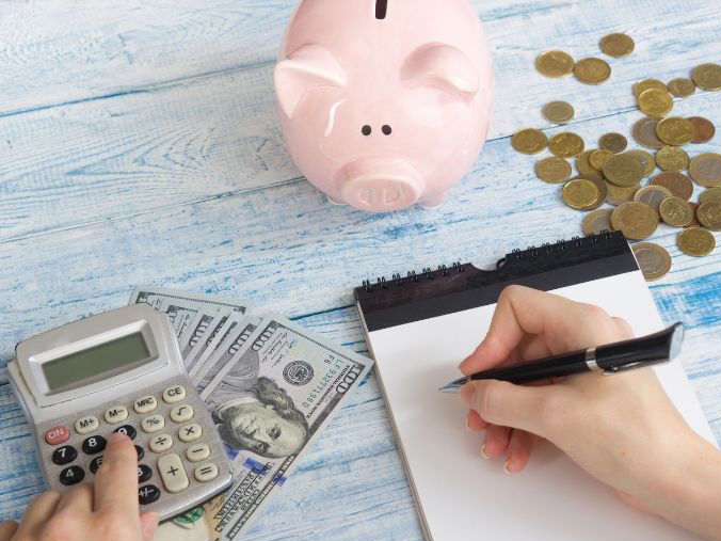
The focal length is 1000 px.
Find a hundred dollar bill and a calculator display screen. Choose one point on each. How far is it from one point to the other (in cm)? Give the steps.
Hundred dollar bill: pixel (258, 434), depth: about 51.4 cm
Calculator display screen: pixel (95, 361), depth: about 50.4 cm
Offset across the image: about 8.9 cm
Depth offset = 51.4 - 50.4 = 1.0 cm
Straight-line distance = sqrt(offset across the image^2 + depth offset^2) = sqrt(8.9^2 + 1.0^2) = 9.0 cm
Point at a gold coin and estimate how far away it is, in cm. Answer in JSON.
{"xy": [711, 170], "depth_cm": 59.8}
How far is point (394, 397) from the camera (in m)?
0.52
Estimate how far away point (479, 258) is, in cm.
57.1
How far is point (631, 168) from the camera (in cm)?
59.8
